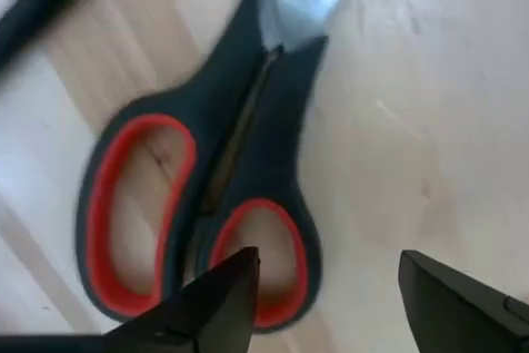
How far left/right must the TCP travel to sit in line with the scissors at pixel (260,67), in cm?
Left: 2.0cm.
